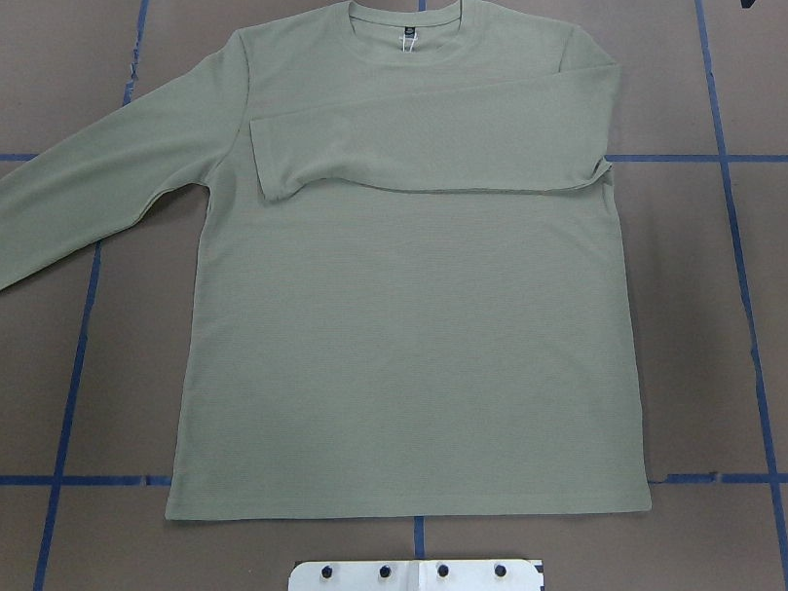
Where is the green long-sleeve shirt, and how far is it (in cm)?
(403, 280), 83.4 cm
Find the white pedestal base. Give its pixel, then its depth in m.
(305, 575), 0.709 m
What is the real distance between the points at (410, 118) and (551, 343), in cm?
34.8
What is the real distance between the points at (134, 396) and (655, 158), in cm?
70.7
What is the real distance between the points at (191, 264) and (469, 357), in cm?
36.1
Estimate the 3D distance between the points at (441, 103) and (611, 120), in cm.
22.9
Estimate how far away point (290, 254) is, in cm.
84.9
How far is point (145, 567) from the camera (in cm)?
72.0
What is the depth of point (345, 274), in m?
0.836
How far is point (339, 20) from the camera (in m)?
0.968
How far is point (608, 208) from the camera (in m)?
0.863
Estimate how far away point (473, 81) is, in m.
0.934
